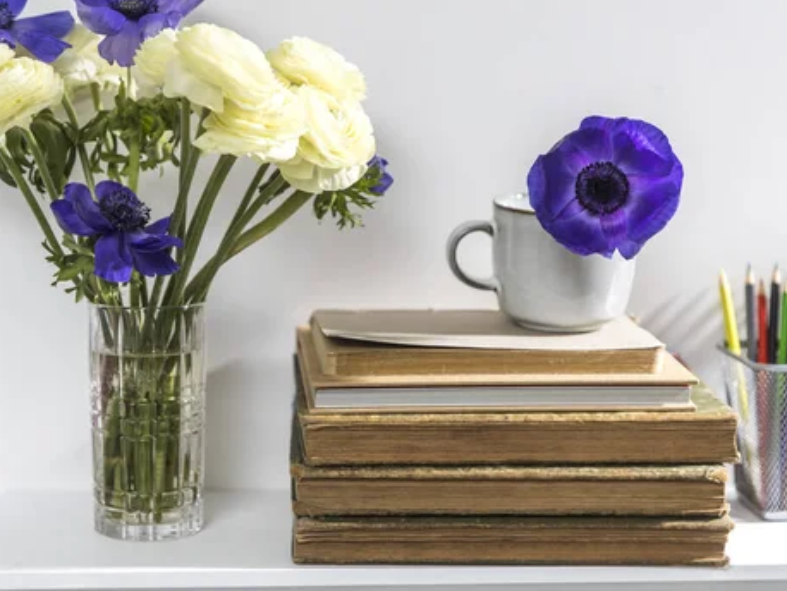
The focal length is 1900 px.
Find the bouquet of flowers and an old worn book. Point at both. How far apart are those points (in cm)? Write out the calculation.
Bouquet of flowers: pixel (98, 162), depth ≈ 120.7 cm
Old worn book: pixel (507, 542), depth ≈ 115.1 cm
Difference across the image ≈ 34.5 cm
Depth difference = 120.7 − 115.1 = 5.6 cm
Distance = √(difference across the image² + depth difference²) = √(34.5² + 5.6²) = 35.0 cm
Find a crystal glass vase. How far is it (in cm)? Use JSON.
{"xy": [148, 420], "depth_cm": 117.9}
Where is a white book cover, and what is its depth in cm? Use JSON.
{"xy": [469, 330], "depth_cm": 119.0}
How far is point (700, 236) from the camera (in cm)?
130.5
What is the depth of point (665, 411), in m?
1.148
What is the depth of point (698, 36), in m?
1.291
